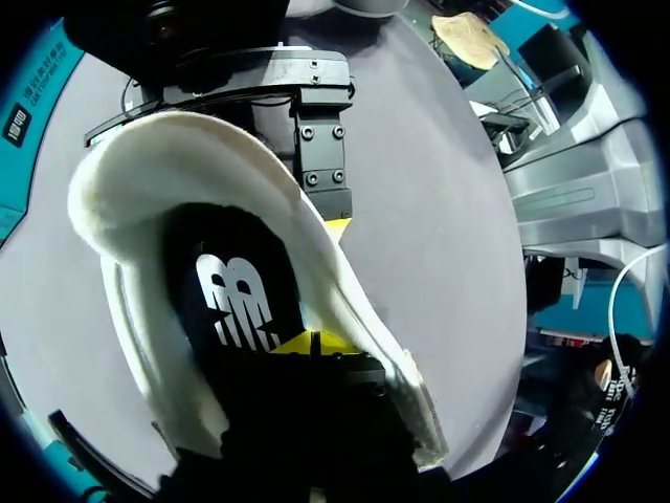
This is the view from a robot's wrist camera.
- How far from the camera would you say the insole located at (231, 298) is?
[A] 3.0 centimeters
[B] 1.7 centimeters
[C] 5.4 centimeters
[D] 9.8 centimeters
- [D] 9.8 centimeters
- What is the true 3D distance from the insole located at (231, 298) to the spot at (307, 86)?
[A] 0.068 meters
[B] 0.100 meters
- [B] 0.100 meters
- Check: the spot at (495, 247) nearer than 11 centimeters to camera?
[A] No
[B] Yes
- [A] No
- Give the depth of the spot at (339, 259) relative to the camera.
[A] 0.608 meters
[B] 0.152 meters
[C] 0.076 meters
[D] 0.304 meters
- [C] 0.076 meters
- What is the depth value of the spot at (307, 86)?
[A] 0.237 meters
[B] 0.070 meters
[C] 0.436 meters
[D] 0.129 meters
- [B] 0.070 meters
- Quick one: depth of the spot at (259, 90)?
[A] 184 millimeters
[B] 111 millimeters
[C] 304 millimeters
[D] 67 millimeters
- [D] 67 millimeters
